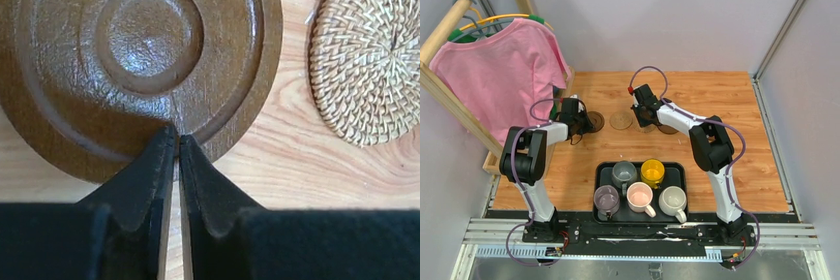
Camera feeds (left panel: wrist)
<question>How far are you from the dark brown ringed coaster at (133, 35)? Measure from the fingertips. Use cm. Answer in JSON.</question>
<answer>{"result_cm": 4.1}</answer>
